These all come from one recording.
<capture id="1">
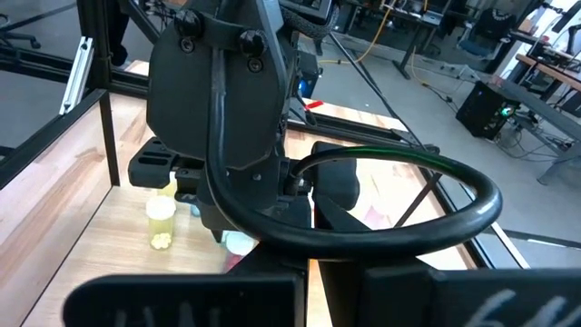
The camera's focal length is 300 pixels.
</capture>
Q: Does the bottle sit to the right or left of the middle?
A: left
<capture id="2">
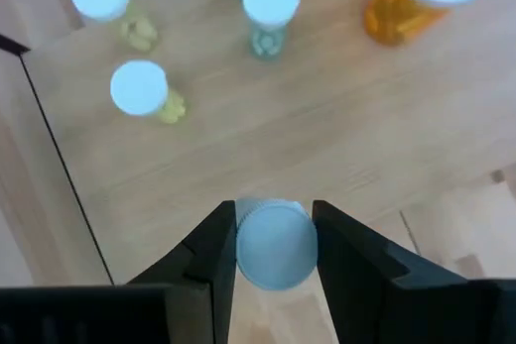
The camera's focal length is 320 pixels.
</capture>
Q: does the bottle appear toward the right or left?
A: right
